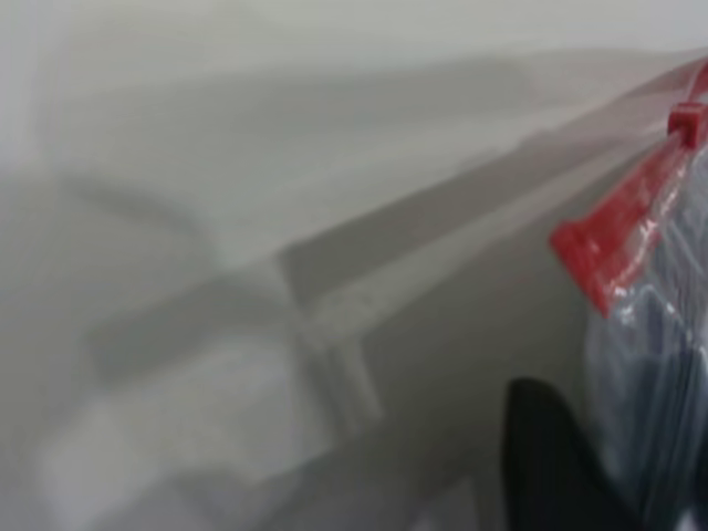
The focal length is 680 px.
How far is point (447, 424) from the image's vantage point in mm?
144

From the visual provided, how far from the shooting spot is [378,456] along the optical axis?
13.2 centimetres

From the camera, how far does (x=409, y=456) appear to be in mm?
137

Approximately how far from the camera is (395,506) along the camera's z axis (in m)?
0.134

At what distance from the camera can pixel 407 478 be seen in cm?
13.6

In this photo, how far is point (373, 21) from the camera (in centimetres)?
13.9

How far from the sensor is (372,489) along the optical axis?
0.130 meters

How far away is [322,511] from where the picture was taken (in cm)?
12.3

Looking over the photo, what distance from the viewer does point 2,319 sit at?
92 millimetres
